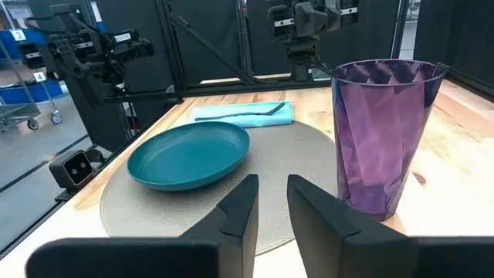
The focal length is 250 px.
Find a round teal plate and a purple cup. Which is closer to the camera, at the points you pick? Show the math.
Round teal plate: at (193, 154), depth: about 43.5 cm
Purple cup: at (384, 89), depth: about 18.8 cm
Depths: 18.8 < 43.5
Closer to the camera: purple cup
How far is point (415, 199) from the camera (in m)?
0.29
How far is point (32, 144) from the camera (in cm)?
259.5
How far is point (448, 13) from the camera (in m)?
0.67
